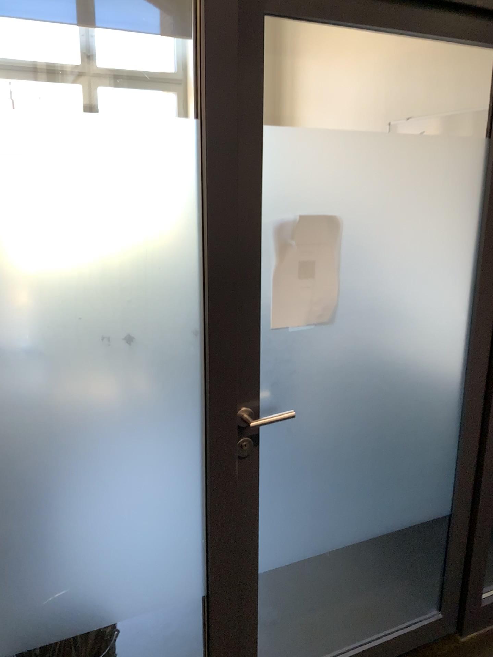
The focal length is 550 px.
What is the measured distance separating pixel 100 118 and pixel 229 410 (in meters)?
0.75

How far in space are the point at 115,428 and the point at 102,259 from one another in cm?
40

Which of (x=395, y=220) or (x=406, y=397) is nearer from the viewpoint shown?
(x=395, y=220)

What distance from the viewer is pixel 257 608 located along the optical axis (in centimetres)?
213

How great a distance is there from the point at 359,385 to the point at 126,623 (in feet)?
4.07

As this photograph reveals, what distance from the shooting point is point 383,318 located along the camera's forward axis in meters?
1.60

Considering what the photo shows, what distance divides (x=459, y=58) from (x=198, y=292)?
2729 mm

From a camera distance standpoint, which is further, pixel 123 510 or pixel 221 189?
pixel 123 510

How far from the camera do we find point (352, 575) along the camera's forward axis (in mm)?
2338

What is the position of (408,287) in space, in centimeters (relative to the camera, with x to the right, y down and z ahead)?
(48, -12, 161)

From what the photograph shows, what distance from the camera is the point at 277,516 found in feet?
5.26

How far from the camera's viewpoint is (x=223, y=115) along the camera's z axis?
4.01 feet

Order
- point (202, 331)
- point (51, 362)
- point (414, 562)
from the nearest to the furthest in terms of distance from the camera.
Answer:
point (51, 362) < point (202, 331) < point (414, 562)

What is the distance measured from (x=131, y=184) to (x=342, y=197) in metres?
0.56

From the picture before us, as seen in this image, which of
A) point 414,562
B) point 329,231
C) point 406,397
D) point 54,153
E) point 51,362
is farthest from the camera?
point 414,562

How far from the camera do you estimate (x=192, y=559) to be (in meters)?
1.49

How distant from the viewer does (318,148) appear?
139cm

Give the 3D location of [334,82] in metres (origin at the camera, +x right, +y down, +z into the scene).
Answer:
(0.70, -1.97, 4.38)

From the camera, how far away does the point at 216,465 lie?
1423mm

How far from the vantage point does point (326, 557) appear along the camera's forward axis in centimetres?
243

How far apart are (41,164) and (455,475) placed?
1.60m

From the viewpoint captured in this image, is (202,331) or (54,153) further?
(202,331)

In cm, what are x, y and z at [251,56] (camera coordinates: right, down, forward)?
(1, -62, 124)
